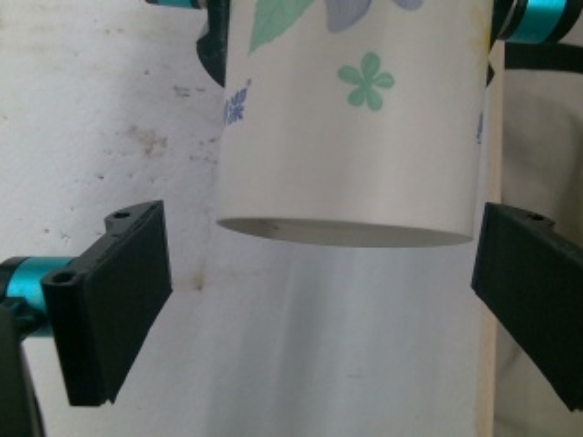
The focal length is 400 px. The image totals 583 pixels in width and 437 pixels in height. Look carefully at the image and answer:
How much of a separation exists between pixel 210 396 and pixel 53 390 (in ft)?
0.234

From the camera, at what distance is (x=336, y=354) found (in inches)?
7.40

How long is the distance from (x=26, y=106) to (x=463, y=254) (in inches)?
9.11

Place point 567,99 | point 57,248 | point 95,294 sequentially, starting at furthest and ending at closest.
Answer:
point 567,99, point 57,248, point 95,294

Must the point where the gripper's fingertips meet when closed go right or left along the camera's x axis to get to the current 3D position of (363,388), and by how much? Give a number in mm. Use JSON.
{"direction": "right", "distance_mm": 25}

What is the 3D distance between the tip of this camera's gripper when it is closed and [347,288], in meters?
0.087

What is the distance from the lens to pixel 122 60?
0.656ft

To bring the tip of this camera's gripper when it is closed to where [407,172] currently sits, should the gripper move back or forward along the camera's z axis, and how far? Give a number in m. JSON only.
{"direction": "back", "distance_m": 0.056}

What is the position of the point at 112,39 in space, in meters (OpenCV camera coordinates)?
(-0.093, -0.093, 0.201)

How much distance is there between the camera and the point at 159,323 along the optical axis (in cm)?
18.4

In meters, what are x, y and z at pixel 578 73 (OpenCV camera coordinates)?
(0.264, -0.133, 0.363)

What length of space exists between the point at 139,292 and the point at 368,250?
5.10 inches

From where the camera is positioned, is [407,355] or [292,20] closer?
[292,20]

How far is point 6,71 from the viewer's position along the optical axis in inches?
7.68

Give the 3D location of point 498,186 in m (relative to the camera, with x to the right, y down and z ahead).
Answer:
(0.109, -0.017, 0.210)

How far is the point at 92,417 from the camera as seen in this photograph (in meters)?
0.177

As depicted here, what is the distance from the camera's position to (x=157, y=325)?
184 millimetres

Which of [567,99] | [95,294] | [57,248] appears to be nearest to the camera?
[95,294]

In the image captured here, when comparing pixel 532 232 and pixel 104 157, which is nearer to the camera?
pixel 532 232

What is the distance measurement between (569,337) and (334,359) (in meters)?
0.127

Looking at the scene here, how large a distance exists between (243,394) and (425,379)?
0.285 ft

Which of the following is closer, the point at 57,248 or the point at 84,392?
the point at 84,392

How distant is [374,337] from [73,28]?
0.717 ft

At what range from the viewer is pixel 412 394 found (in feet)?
0.618

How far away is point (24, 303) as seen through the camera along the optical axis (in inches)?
2.87

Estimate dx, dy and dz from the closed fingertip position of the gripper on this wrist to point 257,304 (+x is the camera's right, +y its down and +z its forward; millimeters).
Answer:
(-25, 35, 76)

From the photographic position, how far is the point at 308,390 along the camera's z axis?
0.185 meters
